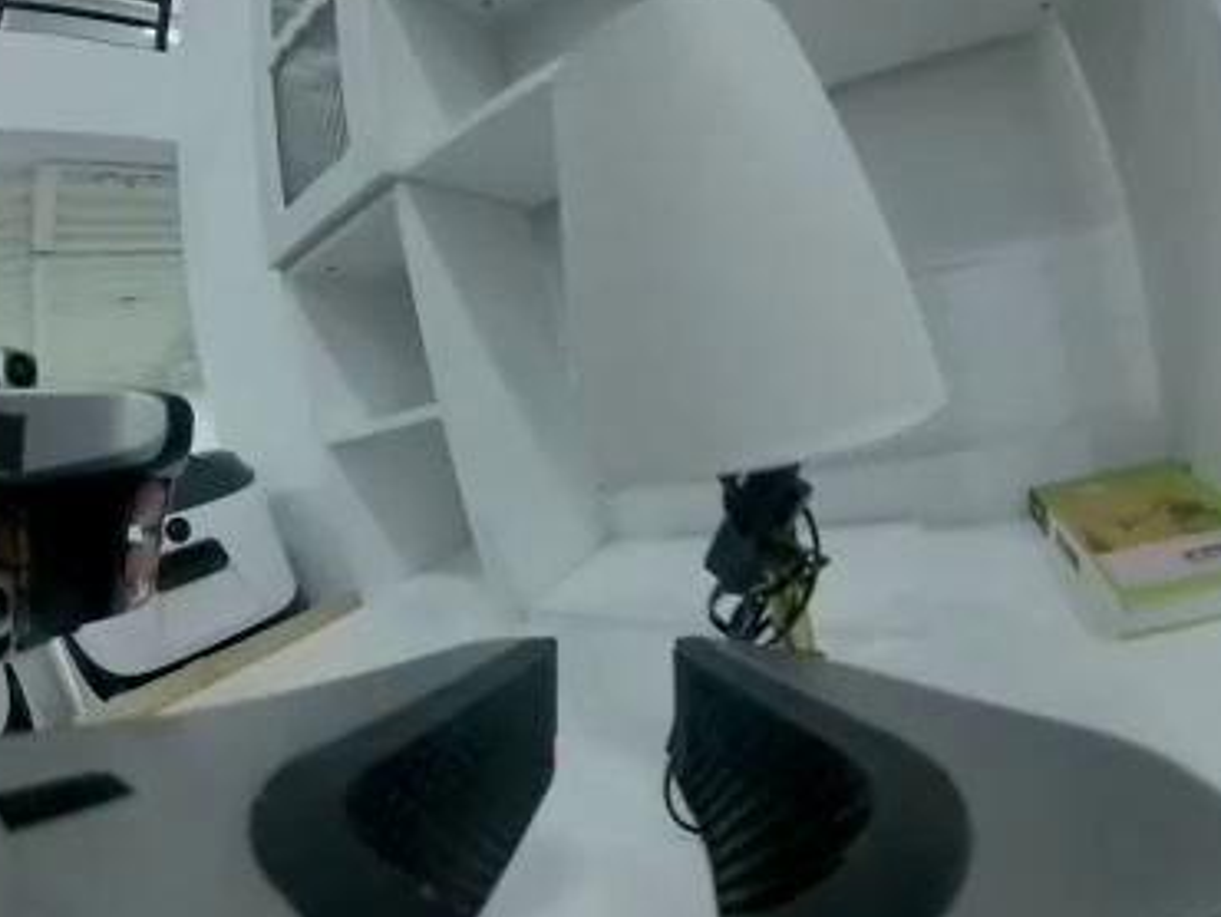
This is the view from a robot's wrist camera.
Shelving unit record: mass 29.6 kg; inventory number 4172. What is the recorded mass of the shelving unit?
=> 29.6 kg
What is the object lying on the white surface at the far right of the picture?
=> It is a flat, box-like object with a green and brown cover.
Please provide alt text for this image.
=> A tilted view past two dark gripper fingers shows white shelving, a large pale panel, and a bundle of black cables on a white surface.
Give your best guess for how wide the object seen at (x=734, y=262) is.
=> about 0.113 meters
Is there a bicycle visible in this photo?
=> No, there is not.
